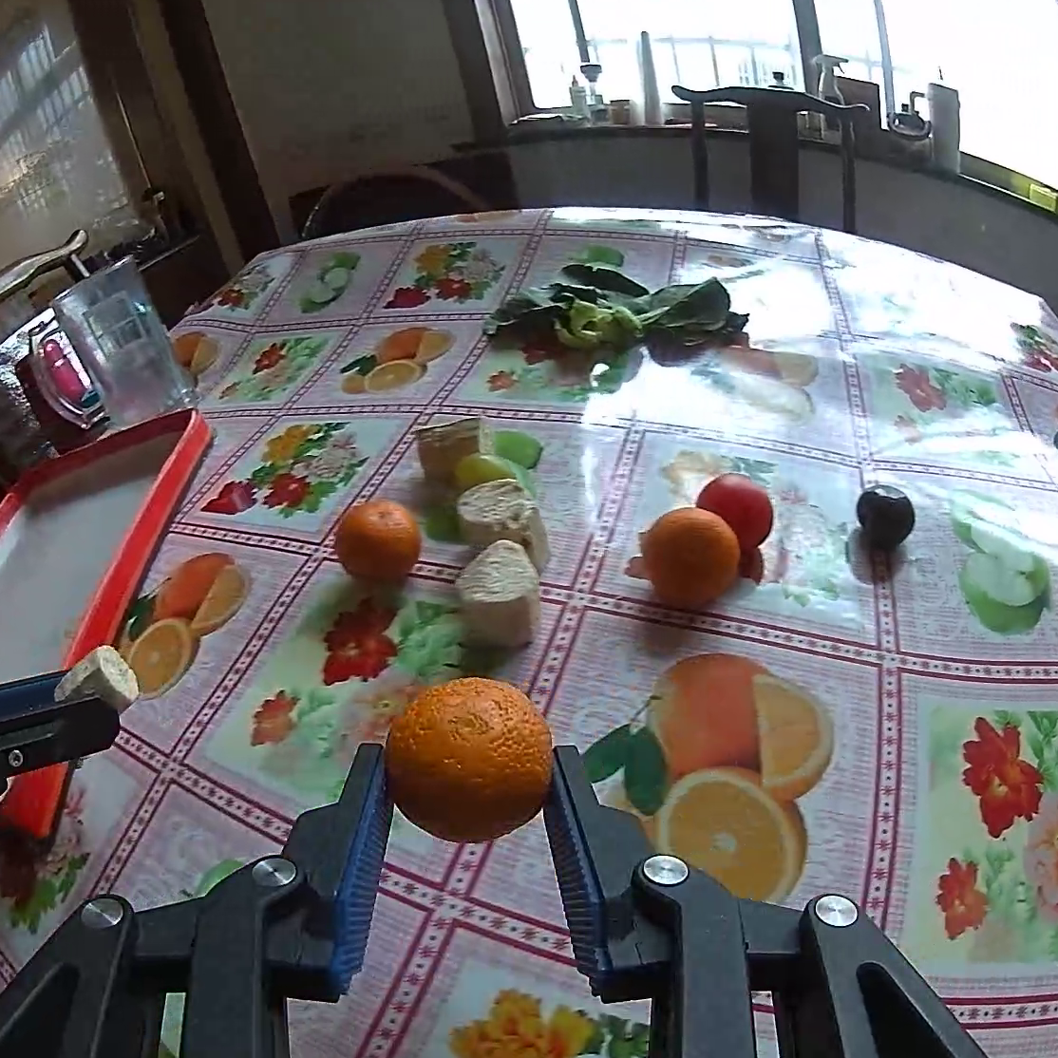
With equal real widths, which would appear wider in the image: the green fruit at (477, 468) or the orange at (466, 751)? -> The orange.
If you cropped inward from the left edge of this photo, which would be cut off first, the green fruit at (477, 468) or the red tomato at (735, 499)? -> The green fruit.
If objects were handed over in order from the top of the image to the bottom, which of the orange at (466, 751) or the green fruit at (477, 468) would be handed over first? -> The green fruit.
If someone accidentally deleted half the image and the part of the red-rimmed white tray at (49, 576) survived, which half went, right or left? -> Right.
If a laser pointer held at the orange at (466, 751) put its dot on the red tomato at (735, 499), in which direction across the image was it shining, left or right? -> Right.
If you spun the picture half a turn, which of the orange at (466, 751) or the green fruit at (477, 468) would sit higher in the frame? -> The orange.
